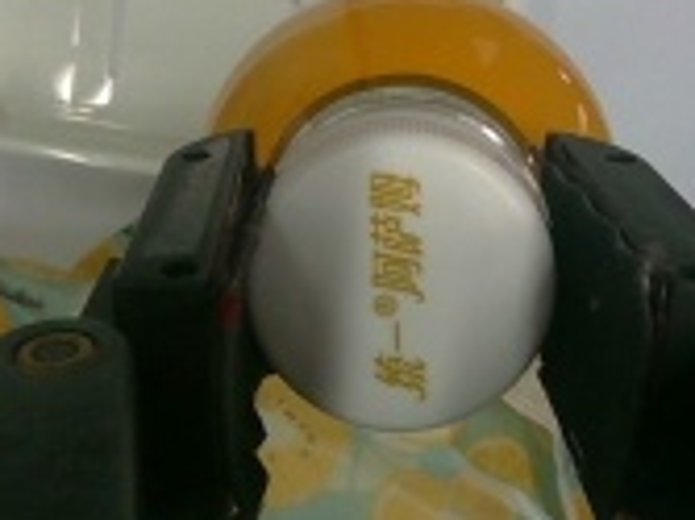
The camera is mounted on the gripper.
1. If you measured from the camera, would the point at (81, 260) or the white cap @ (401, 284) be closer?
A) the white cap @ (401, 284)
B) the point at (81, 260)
A) the white cap @ (401, 284)
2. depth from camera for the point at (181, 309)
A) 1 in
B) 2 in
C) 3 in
C) 3 in
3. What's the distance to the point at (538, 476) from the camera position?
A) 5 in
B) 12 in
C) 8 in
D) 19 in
B) 12 in
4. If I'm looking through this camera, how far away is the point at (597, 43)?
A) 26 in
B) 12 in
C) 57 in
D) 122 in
B) 12 in
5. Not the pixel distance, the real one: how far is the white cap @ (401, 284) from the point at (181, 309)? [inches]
1 in
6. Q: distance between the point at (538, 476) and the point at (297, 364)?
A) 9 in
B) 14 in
A) 9 in
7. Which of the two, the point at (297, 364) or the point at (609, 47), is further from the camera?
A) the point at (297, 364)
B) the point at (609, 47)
B) the point at (609, 47)
